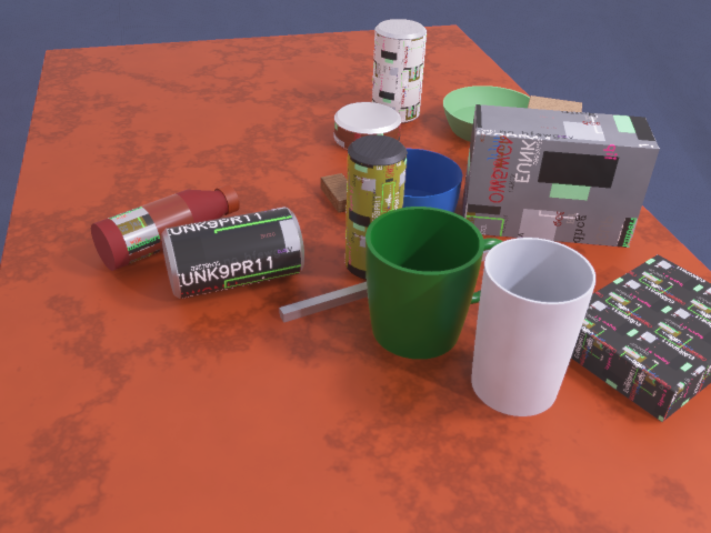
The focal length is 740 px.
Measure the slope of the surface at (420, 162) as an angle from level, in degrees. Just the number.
87
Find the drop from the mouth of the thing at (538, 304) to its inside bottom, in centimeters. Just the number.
12
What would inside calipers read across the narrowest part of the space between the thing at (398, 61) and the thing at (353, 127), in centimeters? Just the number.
1
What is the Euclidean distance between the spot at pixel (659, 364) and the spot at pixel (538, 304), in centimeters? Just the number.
15
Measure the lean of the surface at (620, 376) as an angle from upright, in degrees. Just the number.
0
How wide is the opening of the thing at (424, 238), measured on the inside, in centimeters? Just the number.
9
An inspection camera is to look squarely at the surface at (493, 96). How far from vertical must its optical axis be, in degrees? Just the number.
70
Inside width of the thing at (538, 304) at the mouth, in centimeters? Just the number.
8
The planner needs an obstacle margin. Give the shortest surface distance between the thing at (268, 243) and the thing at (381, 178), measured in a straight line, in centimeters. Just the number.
4
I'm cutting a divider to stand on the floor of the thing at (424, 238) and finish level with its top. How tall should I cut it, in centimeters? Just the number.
9
